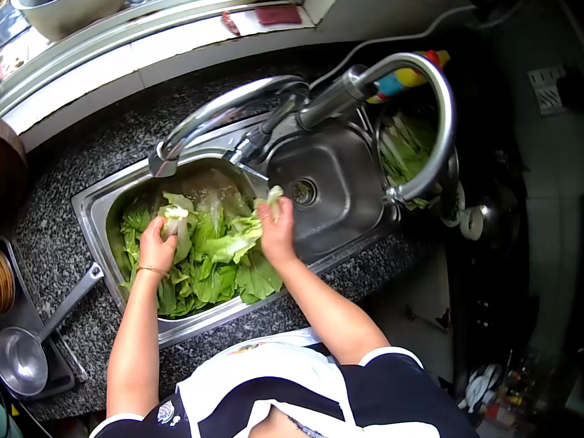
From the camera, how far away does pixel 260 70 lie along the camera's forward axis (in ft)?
1.74

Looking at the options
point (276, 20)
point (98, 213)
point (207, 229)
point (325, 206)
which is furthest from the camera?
point (325, 206)

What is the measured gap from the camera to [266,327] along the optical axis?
549 mm

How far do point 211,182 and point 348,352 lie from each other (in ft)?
1.57

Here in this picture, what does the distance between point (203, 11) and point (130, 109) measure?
244 millimetres

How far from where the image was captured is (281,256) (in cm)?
45.4

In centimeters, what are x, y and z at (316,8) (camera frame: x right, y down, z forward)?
(5.9, -38.8, 38.1)

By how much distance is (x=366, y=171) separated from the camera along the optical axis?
29.43 inches

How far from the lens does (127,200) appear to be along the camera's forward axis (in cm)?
53.5

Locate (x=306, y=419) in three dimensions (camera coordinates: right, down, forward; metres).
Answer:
(0.020, 0.190, 0.203)

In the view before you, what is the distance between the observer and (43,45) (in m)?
0.28

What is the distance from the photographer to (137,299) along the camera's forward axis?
359 mm

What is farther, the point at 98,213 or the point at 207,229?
the point at 207,229

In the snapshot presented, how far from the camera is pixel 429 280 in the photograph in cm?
90.1

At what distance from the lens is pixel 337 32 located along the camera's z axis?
1.477ft

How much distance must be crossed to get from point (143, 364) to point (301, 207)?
0.58 metres

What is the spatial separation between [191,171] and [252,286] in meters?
0.30

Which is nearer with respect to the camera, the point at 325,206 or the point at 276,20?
the point at 276,20

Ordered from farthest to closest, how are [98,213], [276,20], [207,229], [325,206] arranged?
[325,206] > [207,229] > [98,213] > [276,20]

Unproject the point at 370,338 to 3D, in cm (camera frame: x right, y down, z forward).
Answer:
(12.5, 18.0, 37.1)

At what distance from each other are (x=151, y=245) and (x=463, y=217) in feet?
2.82

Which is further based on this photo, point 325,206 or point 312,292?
point 325,206

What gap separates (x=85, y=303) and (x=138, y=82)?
1.485 feet
